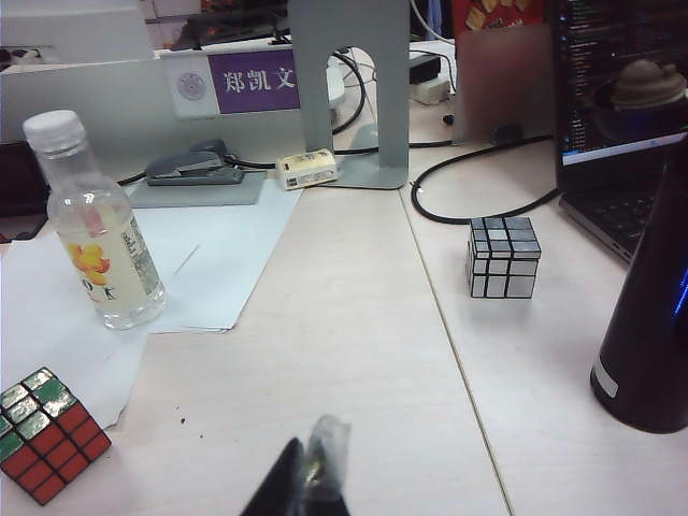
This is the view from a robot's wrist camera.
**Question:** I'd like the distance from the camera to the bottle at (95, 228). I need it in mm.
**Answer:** about 414 mm

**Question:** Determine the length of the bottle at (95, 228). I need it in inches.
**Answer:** about 8.0 in

